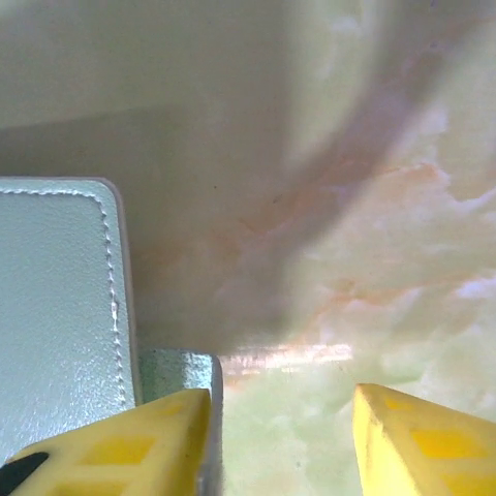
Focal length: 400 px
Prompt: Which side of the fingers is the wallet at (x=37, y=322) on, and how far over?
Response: I'd say 6.4 cm left.

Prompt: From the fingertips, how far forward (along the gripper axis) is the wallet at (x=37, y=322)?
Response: That'd be 1.8 cm.

